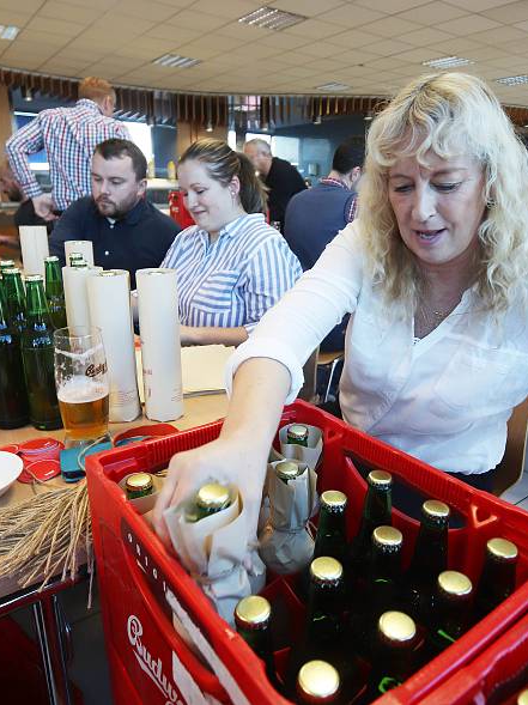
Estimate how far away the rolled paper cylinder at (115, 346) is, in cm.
104.5
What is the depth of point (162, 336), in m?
1.055
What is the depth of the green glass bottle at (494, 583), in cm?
55.7
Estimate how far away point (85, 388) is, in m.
0.953
